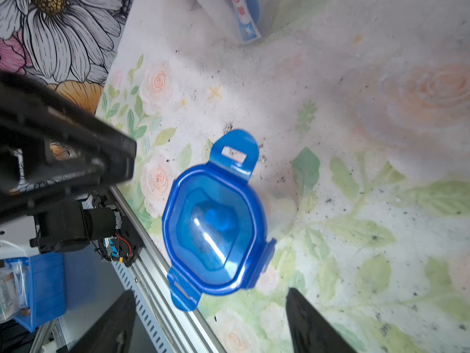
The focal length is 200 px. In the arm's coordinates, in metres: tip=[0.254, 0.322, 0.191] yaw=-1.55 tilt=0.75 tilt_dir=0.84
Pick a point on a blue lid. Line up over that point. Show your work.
Blue lid: at (213, 218)
Going straight down, the gripper lands at: (249, 266)
Offset right in the picture ~ -0.026 m
Offset up in the picture ~ 0.028 m
Picture right, in the arm's axes = (cos(yaw), sin(yaw)) = (cos(-1.55), sin(-1.55)) = (0.021, -1.000)
Picture up, in the arm's axes = (-sin(yaw), cos(yaw)) = (1.000, 0.021)
Move = offset right * picture right + offset up * picture up = -0.026 * (0.021, -1.000) + 0.028 * (1.000, 0.021) = (0.027, 0.027) m
Target = tip + move = (0.254, 0.322) + (0.027, 0.027) = (0.281, 0.349) m
Length of the move = sqrt(0.027**2 + 0.027**2) = 0.038 m
Lined up already (within 0.02 m)? 0.038 >= 0.02, so no
